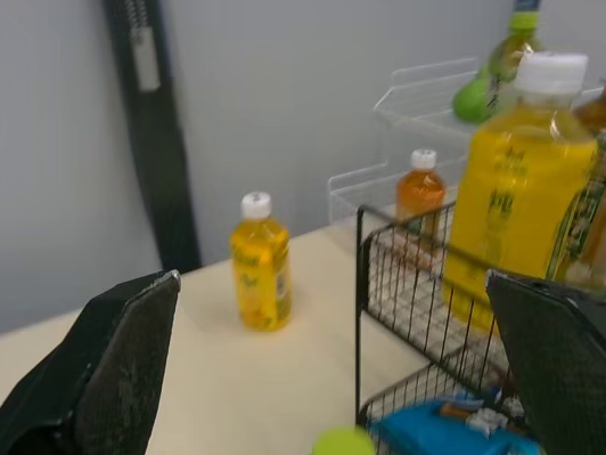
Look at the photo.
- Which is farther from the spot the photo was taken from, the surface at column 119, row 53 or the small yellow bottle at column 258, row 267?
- the surface at column 119, row 53
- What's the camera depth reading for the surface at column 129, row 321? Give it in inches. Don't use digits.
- three inches
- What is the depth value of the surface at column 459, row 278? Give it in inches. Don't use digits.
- eleven inches
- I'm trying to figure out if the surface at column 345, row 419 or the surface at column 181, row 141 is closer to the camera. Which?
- the surface at column 345, row 419
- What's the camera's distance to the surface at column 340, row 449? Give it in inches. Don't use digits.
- eight inches
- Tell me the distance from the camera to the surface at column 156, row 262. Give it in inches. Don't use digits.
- thirty inches
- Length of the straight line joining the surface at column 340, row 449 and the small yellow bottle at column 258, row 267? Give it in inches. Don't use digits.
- eleven inches
